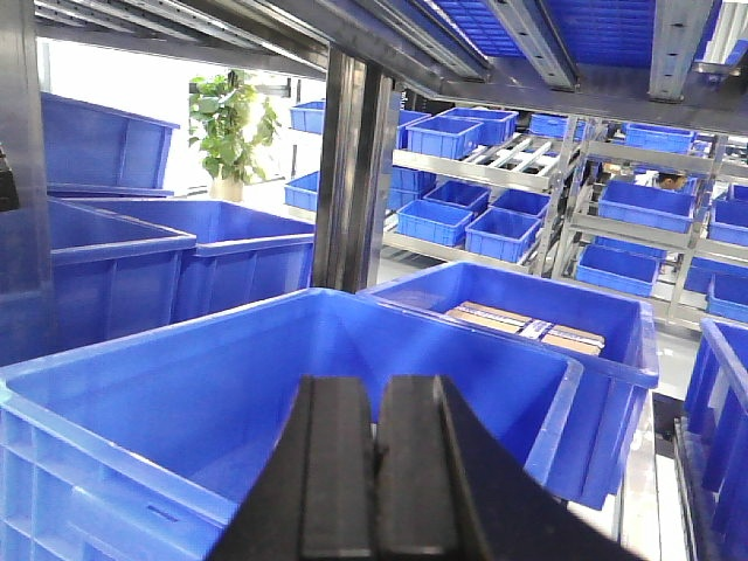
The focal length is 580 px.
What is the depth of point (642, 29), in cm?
68.4
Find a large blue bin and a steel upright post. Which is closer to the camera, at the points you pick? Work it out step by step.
Large blue bin: pixel (142, 399), depth: about 45.0 cm
Steel upright post: pixel (352, 164), depth: about 95.7 cm
Depths: 45.0 < 95.7
Answer: large blue bin
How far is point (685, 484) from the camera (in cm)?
78.5
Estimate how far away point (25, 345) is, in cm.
47.2
